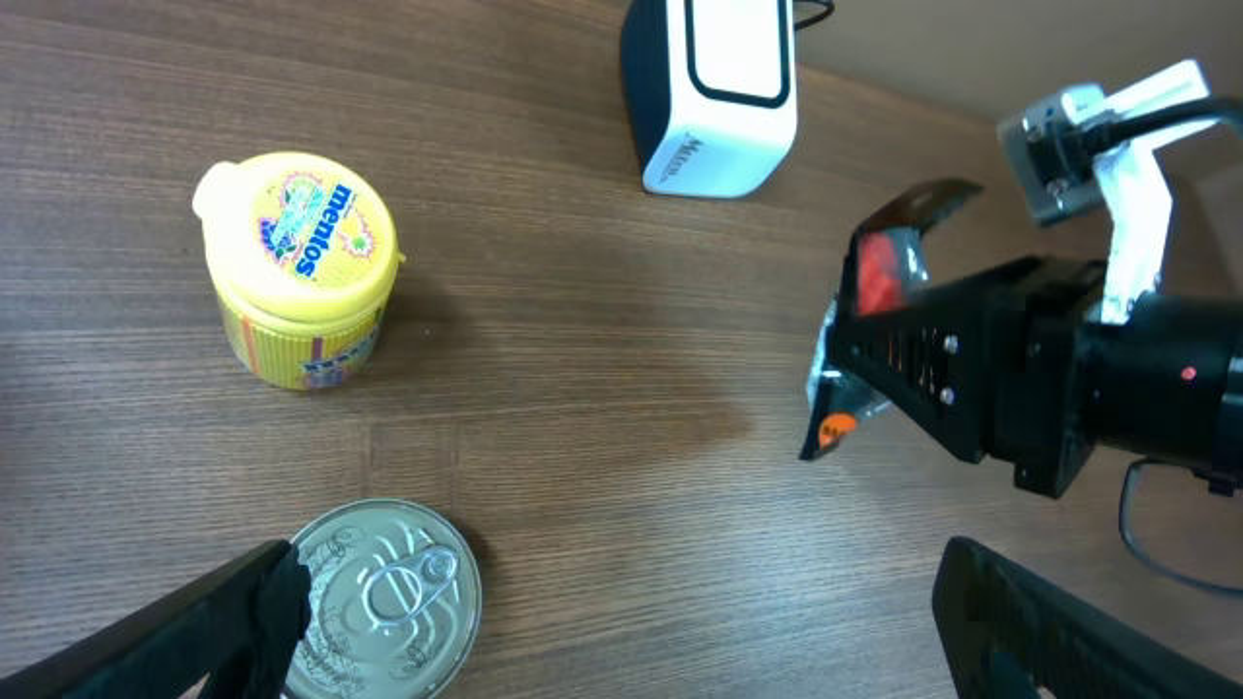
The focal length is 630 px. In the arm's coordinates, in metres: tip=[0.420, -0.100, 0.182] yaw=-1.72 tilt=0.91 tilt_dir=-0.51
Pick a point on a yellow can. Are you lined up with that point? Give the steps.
Yellow can: pixel (300, 239)
Where the gripper would land, going straight down: (435, 587)
Error right in the picture ≈ -0.061 m
Error up in the picture ≈ 0.094 m
Picture right, in the arm's axes = (cos(yaw), sin(yaw)) = (cos(-1.72), sin(-1.72)) = (-0.149, -0.989)
Picture up, in the arm's axes = (-sin(yaw), cos(yaw)) = (0.989, -0.149)
Move = error right · picture right + error up · picture up = -0.061 · (-0.149, -0.989) + 0.094 · (0.989, -0.149) = (0.102, 0.046) m
Target = tip + move = (0.420, -0.100) + (0.102, 0.046) = (0.522, -0.054) m
Distance to move = √(0.102² + 0.046²) = 0.112 m
Lined up (within 0.02 m)? 0.112 ≥ 0.02, so no
